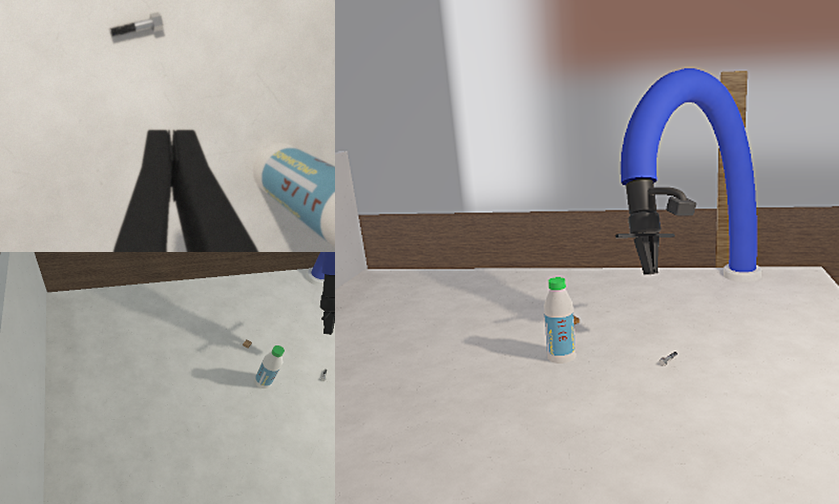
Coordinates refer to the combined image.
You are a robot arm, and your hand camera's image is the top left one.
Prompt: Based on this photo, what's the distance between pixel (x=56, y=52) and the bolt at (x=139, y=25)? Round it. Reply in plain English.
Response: Going straight from pixel (x=56, y=52) to the bolt at (x=139, y=25) covers 7 centimeters.

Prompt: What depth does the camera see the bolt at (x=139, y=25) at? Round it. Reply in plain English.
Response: The bolt at (x=139, y=25) appears at a camera distance of 23 centimeters.

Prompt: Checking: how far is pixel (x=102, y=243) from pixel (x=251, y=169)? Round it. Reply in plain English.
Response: Between pixel (x=102, y=243) and pixel (x=251, y=169), the distance is 16 centimeters.

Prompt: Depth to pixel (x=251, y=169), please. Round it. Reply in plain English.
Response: Looking through the camera, pixel (x=251, y=169) is about 30 centimeters away.

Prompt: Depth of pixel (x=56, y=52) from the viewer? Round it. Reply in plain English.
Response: Relative to the camera, pixel (x=56, y=52) sits at a depth of 23 centimeters.

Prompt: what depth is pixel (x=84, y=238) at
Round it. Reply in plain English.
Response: The depth of pixel (x=84, y=238) is 28 centimeters.

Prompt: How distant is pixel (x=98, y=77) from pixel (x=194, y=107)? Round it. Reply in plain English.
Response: The estimated distance from pixel (x=98, y=77) to pixel (x=194, y=107) is 9 centimeters.

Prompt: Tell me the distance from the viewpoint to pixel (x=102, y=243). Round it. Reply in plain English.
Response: The depth at pixel (x=102, y=243) is 28 centimeters.

